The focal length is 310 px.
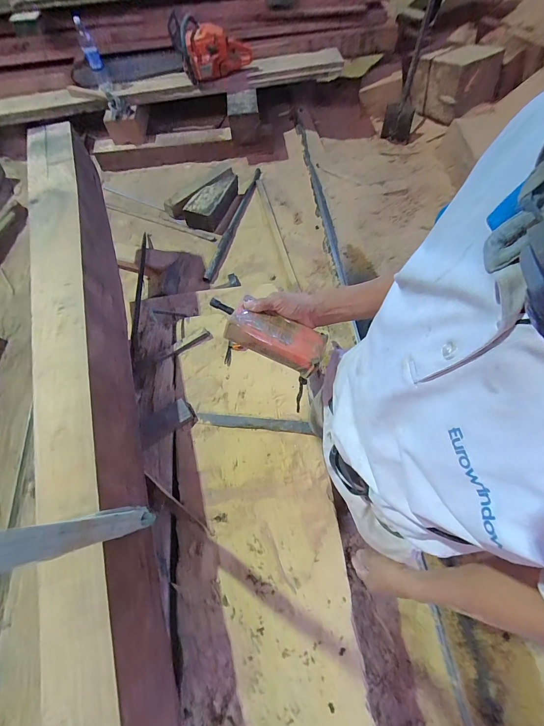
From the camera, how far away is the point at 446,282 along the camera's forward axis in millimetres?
254

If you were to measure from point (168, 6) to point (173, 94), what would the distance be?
0.435 m

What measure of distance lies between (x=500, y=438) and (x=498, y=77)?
2711 mm

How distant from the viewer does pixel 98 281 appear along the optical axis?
112.7cm

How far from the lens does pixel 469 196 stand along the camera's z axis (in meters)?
0.275

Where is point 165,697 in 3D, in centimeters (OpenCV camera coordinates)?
(-25.3, 79.6, 72.8)

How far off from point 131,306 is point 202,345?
0.591 metres

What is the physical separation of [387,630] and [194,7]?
3007 millimetres

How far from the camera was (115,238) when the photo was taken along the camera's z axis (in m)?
1.927

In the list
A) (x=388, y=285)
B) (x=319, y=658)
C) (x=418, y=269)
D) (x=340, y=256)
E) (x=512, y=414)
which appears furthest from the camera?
(x=340, y=256)

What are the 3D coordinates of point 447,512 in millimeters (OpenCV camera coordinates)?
(151, 128, 263)

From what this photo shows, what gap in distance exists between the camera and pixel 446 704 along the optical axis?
1.029 m

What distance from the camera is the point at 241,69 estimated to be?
1967 mm

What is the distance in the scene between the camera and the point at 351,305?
1.702ft

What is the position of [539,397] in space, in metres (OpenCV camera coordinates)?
(0.162, 0.021, 0.185)

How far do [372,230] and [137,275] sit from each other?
1479 mm

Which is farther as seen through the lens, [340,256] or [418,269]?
[340,256]

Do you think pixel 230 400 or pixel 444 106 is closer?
pixel 230 400

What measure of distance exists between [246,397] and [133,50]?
227.0cm

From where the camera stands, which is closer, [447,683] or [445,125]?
[447,683]

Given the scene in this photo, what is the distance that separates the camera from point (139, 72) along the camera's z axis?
6.354ft

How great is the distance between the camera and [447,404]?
0.246 m

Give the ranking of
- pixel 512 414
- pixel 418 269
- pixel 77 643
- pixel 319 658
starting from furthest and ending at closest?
pixel 319 658 > pixel 77 643 > pixel 418 269 > pixel 512 414
